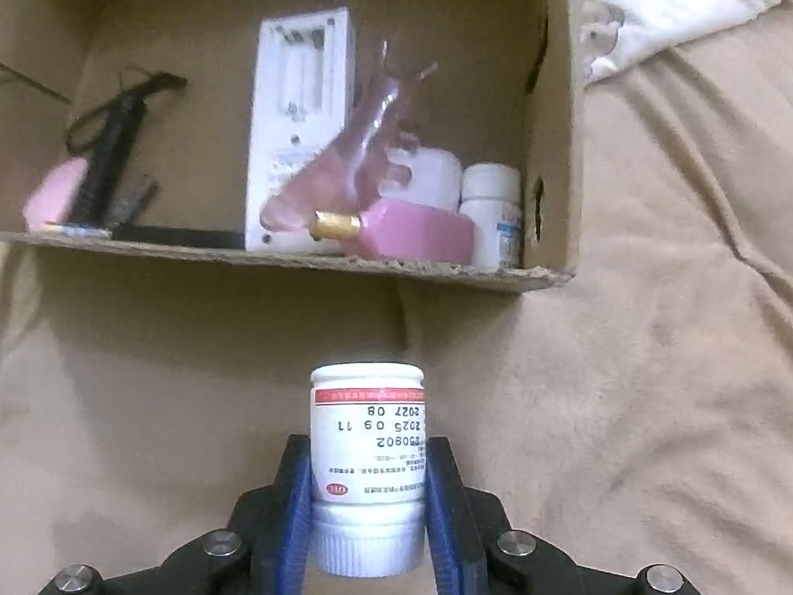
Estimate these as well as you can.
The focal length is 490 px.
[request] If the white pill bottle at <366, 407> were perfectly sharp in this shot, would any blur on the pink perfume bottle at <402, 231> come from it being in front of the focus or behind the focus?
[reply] behind the focus
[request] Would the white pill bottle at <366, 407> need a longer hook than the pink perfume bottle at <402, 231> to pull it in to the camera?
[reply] no
